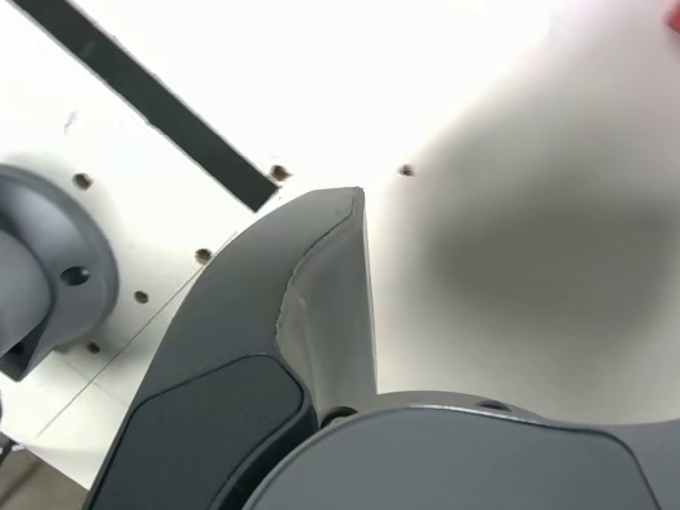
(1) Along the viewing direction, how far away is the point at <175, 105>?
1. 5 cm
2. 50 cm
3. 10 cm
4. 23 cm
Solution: 4.
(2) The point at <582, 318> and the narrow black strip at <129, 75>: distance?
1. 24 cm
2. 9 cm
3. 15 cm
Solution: 1.
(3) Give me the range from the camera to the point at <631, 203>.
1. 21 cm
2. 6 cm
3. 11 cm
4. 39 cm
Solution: 1.
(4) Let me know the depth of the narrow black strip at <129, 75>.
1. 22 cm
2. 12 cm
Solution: 1.
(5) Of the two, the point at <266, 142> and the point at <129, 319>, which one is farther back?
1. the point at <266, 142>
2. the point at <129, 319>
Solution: 2.
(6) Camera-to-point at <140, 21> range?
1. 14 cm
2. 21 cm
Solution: 2.
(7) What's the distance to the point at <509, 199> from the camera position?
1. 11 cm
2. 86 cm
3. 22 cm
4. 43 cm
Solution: 3.
